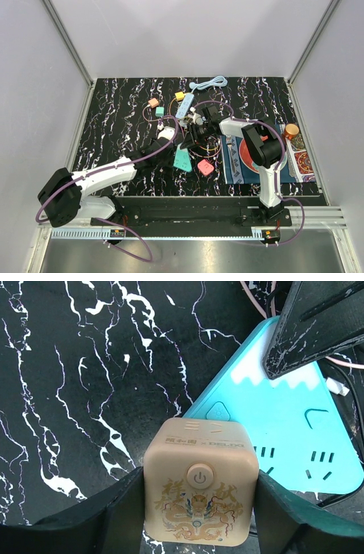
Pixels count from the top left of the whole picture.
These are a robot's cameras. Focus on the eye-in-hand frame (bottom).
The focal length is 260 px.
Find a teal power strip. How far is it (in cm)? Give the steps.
Location: (284, 423)
Endpoints: (227, 363), (363, 475)
Apparent size = sqrt((363 - 227)**2 + (475 - 363)**2) = 176 px
True size ~ 12.8 cm
Distance = focal length * true size / apparent size = 260 * 12.8 / 176 = 18.9 cm
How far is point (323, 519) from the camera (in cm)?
8.0
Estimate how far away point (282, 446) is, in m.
0.180
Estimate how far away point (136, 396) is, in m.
0.216
